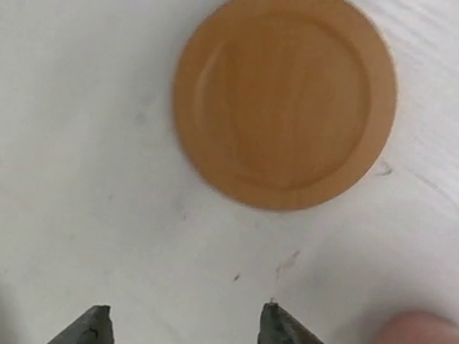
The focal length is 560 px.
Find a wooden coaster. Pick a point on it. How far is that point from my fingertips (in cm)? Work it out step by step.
Where the fingertips would meet: pixel (185, 316), depth ≈ 14.9 cm
Wooden coaster: pixel (286, 92), depth ≈ 22.7 cm
Forward = object depth - fingertip depth = 22.7 - 14.9 = 7.8 cm
Right of the fingertips ≈ 4.0 cm
Down from the fingertips ≈ -8.2 cm
Straight-line distance = √(forward² + right² + down²) = √(7.8² + 4.0² + (-8.2)²) = 12.0 cm
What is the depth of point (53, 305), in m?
0.30
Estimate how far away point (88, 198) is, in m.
0.27
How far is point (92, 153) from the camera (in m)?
0.26
